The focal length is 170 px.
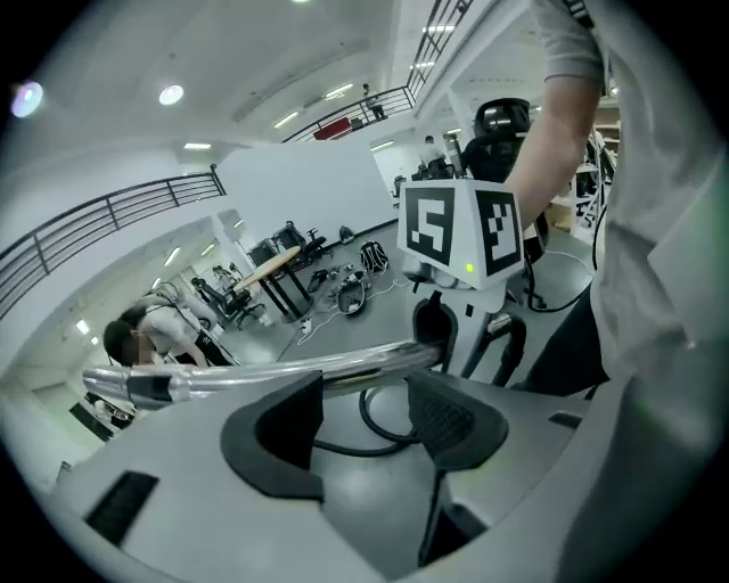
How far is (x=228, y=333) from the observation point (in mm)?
2898

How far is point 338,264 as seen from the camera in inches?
127.81

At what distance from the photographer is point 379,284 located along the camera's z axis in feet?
6.78

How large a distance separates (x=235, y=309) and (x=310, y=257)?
215.0 cm

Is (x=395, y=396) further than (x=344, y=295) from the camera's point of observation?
No

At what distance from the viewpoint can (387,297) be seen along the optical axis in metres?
1.78

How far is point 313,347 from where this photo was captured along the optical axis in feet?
5.23

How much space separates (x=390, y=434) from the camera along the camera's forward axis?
0.75 meters

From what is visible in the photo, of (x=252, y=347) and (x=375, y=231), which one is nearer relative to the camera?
(x=252, y=347)

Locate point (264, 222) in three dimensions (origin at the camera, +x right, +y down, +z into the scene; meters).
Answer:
(-2.770, -1.816, 4.203)

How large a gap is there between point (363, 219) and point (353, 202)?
1.641ft

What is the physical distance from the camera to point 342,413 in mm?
956

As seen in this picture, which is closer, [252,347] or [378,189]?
[252,347]

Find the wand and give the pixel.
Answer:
(285, 370)

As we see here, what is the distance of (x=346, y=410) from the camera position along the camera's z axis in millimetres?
965

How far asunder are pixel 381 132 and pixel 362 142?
6.165 ft

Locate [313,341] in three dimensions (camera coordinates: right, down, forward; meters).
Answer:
(-0.525, 0.537, 1.676)

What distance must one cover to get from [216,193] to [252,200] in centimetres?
127.3
